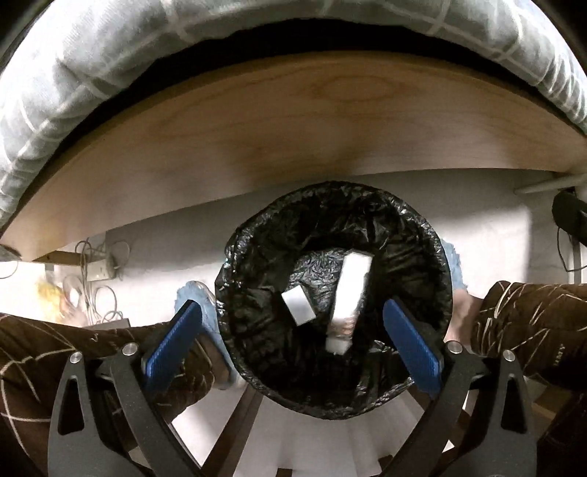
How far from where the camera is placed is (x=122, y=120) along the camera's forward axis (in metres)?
0.091

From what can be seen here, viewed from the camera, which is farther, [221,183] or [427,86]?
[221,183]

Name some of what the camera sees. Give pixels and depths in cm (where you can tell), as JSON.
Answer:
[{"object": "small white box", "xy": [298, 306], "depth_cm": 40.9}, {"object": "black-lined bin", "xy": [433, 257], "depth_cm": 22.9}, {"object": "round bin", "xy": [334, 301]}, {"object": "long white carton", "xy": [350, 290], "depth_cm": 37.4}]

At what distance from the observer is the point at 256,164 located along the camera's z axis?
0.616ft

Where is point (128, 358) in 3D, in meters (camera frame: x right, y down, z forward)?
(-0.059, 0.042, 0.057)

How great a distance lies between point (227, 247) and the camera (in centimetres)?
24.0

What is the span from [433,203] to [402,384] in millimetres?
423

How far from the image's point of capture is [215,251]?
0.494 m

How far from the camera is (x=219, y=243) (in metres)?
0.496

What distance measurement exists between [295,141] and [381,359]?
0.286 metres

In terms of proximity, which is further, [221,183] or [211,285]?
[211,285]

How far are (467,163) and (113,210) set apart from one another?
453 millimetres

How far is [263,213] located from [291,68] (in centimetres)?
16.7

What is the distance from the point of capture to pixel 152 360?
60 millimetres

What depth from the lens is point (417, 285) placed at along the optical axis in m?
0.268

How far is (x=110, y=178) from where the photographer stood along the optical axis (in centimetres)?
14.3

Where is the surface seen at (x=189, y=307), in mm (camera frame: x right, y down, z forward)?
(-49, 32, 98)

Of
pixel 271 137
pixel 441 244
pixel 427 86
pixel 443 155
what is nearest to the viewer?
pixel 427 86
